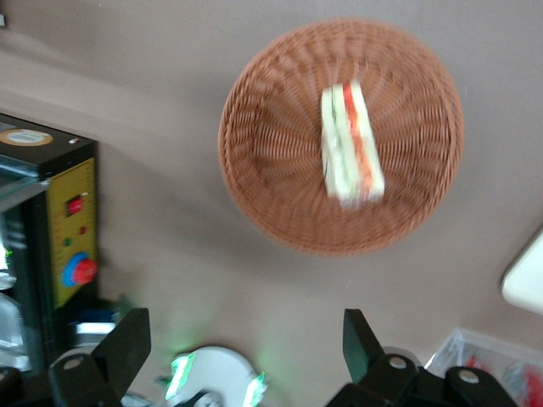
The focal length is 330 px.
extra depth of the point at (458, 267) over the point at (124, 369): 39cm
distance from camera to the point at (108, 40): 43cm
deeper of the point at (366, 25) and the point at (58, 168): the point at (58, 168)
distance camera to the point at (193, 387): 59cm
distance from camera to the point at (161, 30): 42cm
